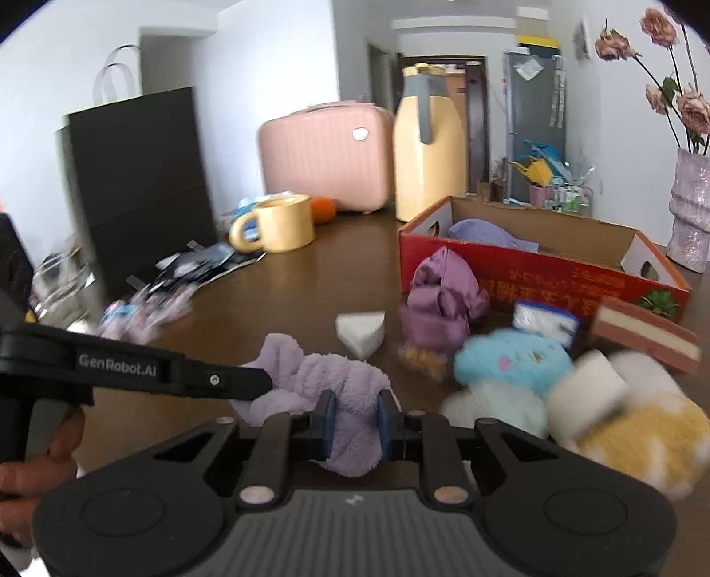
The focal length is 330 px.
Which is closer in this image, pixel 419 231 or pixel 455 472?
pixel 455 472

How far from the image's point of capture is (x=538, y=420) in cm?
14.7

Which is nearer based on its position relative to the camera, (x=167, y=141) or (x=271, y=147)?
(x=167, y=141)

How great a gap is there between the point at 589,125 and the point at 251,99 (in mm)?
2982

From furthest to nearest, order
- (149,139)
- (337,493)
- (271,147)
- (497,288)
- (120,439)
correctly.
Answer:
1. (271,147)
2. (149,139)
3. (497,288)
4. (120,439)
5. (337,493)

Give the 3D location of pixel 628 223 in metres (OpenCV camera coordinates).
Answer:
(1.266, -0.444, 1.092)

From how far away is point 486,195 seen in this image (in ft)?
12.043

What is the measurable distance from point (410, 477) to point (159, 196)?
55.7cm

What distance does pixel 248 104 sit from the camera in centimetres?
269.0

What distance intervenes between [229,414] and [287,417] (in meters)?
0.156

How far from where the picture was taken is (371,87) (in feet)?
9.719

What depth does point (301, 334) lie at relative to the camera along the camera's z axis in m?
0.319

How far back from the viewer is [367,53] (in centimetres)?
268.9

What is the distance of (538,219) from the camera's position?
44.6 cm

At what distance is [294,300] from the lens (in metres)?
0.380

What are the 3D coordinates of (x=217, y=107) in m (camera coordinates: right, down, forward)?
(-1.496, -2.279, 2.803)

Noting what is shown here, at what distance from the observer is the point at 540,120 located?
2.239 m

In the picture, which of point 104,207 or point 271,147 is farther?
point 271,147

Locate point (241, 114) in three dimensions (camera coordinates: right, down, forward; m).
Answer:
(-1.174, -2.091, 2.770)

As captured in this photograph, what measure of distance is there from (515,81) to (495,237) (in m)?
2.917

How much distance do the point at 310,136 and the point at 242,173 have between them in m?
3.000

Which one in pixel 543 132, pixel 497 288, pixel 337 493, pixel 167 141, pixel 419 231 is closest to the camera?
pixel 337 493

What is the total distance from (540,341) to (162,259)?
56.9cm
